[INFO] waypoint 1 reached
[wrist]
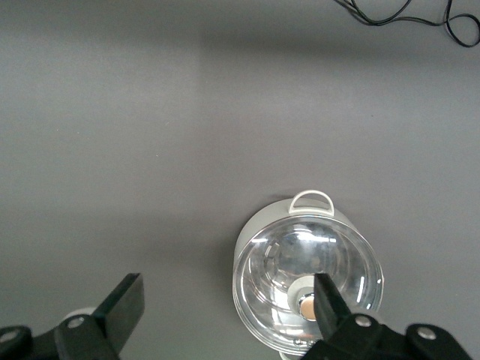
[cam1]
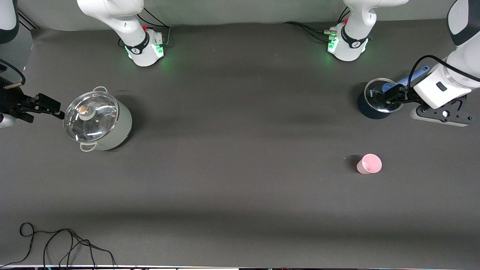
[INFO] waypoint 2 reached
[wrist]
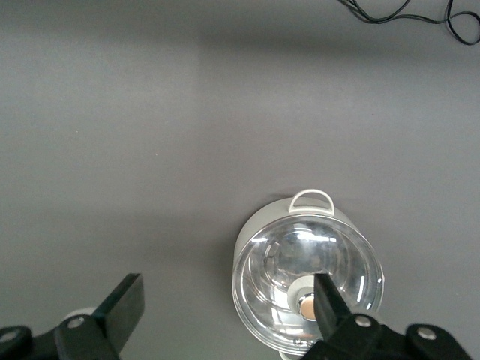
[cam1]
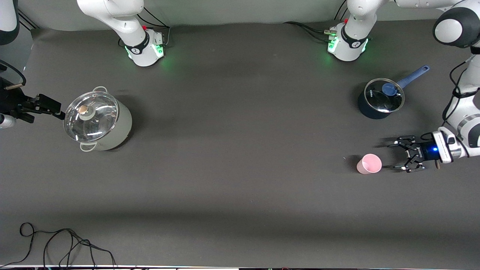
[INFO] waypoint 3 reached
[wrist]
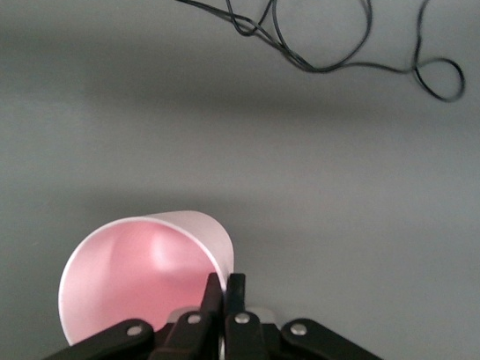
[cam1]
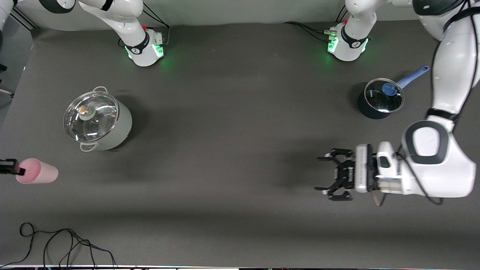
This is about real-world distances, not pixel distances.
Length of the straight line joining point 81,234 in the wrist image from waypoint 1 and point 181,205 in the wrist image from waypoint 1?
22.3 cm

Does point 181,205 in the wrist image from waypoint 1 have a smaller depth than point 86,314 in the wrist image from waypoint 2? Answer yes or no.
no

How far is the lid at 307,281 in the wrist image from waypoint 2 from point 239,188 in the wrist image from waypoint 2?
22.8 cm

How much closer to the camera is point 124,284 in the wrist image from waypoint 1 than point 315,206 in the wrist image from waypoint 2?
32.5 cm

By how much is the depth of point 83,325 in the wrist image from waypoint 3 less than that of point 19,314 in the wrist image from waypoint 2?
47.4 cm

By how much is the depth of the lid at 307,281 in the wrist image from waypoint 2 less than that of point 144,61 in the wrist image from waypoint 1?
13.0 cm

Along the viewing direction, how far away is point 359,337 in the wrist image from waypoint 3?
49.8 cm

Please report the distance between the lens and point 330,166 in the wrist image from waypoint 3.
47.0 cm

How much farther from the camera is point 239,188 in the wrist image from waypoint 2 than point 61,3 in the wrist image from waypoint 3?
11.6 cm

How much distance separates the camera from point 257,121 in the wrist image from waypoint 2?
55.6 cm

